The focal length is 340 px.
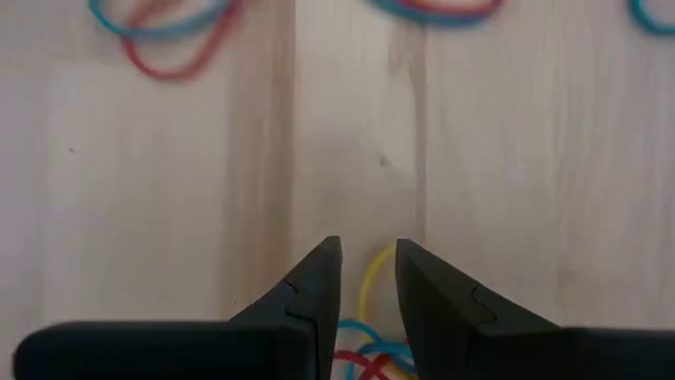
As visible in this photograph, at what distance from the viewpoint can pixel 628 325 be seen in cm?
11.8

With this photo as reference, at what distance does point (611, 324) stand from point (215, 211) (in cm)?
14.5

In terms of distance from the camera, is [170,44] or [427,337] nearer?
[427,337]

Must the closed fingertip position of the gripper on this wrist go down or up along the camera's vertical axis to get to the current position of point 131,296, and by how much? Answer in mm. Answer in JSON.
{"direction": "down", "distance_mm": 19}

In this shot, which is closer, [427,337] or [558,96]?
[427,337]

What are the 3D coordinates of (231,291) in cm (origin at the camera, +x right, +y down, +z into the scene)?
(-3.9, 3.6, 12.2)

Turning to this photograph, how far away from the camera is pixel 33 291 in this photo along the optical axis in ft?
0.41

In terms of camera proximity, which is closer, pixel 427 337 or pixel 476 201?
pixel 427 337

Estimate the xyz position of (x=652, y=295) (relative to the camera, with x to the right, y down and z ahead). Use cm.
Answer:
(10.9, 3.6, 11.8)

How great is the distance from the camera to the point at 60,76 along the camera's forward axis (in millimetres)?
126

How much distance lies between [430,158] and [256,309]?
0.272ft

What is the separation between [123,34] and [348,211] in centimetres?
10.6

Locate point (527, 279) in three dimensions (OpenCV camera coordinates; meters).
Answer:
(0.066, 0.031, 0.119)

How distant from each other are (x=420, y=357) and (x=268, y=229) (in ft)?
0.21

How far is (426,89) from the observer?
0.12 metres

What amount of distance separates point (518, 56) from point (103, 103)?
15.2cm

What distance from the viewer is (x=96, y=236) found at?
12.4 cm

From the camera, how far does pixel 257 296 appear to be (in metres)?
0.12

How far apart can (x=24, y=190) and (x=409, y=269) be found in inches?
5.55

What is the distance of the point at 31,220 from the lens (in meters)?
0.12

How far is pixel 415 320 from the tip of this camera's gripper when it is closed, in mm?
28

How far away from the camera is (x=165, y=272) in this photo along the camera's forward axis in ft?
0.40

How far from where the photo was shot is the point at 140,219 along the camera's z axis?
12.4cm

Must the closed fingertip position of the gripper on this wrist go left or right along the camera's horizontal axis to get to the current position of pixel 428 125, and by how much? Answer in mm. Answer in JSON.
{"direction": "right", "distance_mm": 21}

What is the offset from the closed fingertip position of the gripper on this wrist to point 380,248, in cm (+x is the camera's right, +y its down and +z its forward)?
(0.4, 0.2, 1.2)
